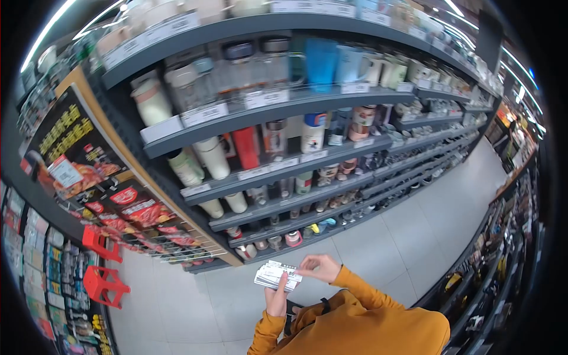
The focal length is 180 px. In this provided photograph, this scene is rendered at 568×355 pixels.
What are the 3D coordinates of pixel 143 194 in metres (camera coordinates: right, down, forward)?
(-0.350, 0.034, 0.395)

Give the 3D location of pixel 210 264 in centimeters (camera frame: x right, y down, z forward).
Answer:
(-53.2, 70.1, 135.6)

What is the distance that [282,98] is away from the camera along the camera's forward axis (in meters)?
0.391

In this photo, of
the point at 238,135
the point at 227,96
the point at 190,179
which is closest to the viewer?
the point at 227,96

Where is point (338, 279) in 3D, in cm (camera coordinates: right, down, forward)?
(15.7, 23.8, 37.3)

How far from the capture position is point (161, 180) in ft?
1.531

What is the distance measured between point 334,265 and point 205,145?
479 millimetres

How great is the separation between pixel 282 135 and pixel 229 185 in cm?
24.2

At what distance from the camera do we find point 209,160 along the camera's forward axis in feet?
1.796

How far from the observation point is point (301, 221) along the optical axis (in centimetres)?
114.0

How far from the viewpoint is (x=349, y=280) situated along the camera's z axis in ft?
1.196

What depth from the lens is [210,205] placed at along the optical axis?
73.9cm

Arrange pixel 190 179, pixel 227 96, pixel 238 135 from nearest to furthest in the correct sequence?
pixel 227 96 < pixel 238 135 < pixel 190 179

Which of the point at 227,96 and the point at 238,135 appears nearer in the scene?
the point at 227,96

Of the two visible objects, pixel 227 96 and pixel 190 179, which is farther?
pixel 190 179

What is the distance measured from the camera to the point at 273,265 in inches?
16.55

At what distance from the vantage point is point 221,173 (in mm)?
607

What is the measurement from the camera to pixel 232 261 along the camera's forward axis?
51.58 inches

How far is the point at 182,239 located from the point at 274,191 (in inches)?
19.52

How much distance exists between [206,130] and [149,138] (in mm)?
142

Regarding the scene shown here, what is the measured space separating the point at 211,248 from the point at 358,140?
92.4 cm

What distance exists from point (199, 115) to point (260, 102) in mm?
141

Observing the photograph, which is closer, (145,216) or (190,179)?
(145,216)
